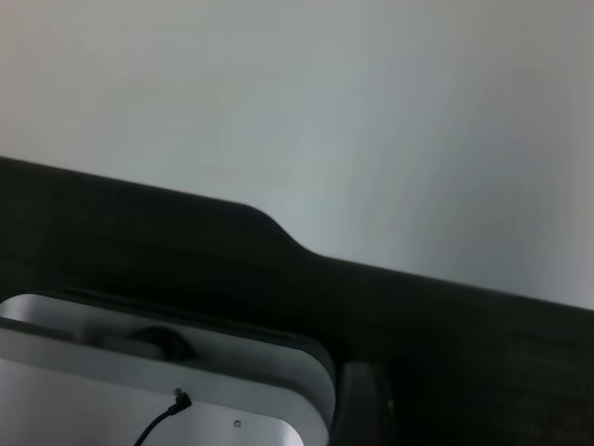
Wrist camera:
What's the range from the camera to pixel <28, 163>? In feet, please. 1.7 feet.
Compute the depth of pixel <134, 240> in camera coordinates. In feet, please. 4.2 feet.
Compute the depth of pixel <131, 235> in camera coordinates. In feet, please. 4.2 feet.
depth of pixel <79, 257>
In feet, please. 4.3 feet.
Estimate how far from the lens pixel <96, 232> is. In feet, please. 4.2 feet.
